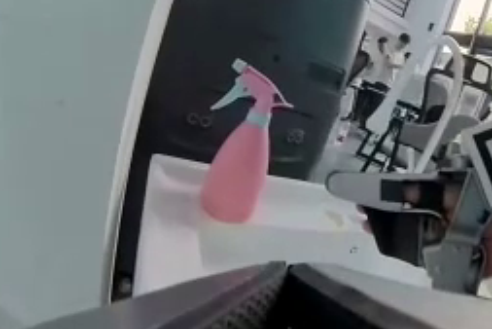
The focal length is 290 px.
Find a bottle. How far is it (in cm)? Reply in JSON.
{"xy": [236, 154], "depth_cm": 38.0}
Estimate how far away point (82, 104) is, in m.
0.201
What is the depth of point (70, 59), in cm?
18.8
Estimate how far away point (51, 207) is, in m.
0.215
